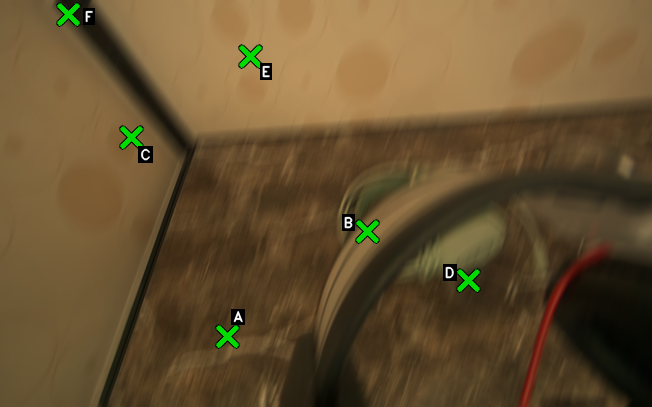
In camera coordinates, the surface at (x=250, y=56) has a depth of 448 millimeters.
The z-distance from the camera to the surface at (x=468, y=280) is 368 millimeters.
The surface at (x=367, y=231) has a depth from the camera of 78 millimeters.
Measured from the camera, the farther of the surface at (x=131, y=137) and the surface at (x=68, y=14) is the surface at (x=131, y=137).
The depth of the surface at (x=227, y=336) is 358 millimeters.
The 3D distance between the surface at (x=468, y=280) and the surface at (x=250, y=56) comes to 512 millimeters.
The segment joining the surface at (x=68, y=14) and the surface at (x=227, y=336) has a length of 512 millimeters.
